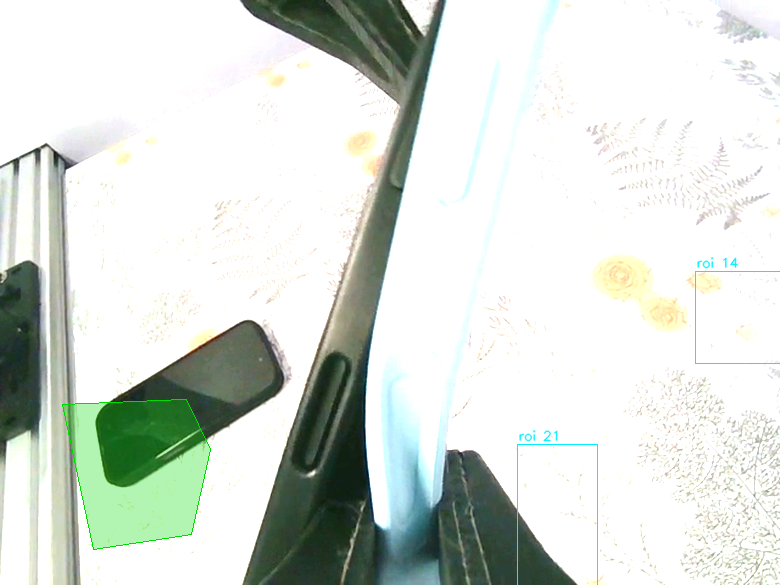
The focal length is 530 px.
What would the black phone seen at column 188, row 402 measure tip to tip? 0.154 meters
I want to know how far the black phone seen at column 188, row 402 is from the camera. 0.409 meters
